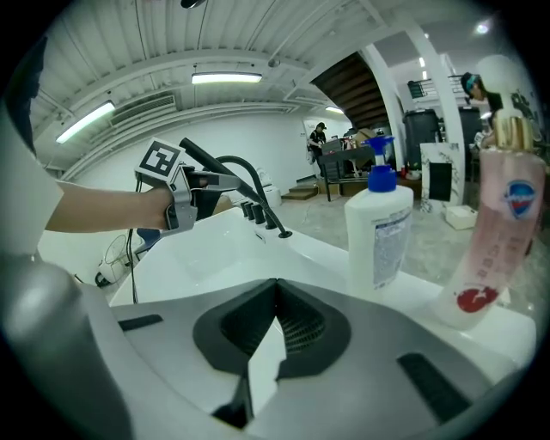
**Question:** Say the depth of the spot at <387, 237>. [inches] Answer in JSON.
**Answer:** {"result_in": 4.1}

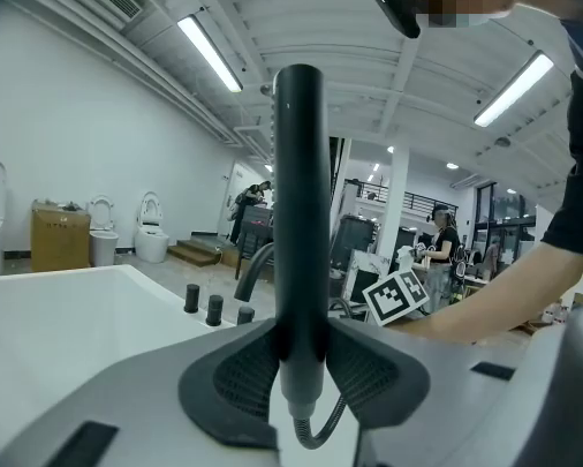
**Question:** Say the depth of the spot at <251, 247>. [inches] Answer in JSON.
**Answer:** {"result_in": 113.9}

